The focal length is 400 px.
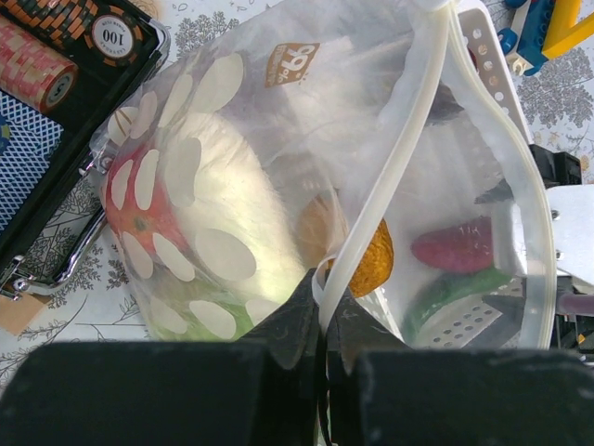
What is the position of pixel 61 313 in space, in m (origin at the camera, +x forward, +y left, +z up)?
(0.301, 0.170, -0.066)

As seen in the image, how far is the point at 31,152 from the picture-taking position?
27.3 cm

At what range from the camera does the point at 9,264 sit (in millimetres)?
258

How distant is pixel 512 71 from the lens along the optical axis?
1.417 ft

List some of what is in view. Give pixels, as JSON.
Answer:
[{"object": "zip-top bag", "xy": [240, 111]}]

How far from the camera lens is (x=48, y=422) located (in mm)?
31

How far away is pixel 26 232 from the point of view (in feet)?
0.863

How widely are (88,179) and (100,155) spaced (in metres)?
0.037

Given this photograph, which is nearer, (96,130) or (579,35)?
(96,130)

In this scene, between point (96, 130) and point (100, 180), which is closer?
point (96, 130)

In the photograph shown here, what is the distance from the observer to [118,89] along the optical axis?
0.919 feet

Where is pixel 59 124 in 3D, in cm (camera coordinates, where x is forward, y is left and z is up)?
(28.0, 15.8, 6.6)

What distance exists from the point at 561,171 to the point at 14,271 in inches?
14.50

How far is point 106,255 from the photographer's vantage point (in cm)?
31.0

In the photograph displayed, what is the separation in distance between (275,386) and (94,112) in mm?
284

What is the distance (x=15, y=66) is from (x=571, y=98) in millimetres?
582

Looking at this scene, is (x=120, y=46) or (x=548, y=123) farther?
(x=548, y=123)

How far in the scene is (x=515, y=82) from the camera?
0.457 metres
